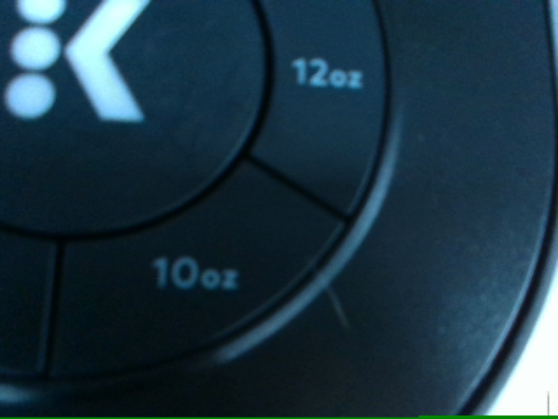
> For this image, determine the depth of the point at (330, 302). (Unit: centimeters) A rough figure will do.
About 6 cm
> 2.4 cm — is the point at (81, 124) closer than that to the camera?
No
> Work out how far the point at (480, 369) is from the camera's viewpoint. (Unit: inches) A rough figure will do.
About 2 in
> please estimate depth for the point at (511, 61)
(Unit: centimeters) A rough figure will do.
About 7 cm
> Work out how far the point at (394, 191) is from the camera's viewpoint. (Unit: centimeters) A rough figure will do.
About 6 cm
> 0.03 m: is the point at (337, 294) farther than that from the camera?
Yes
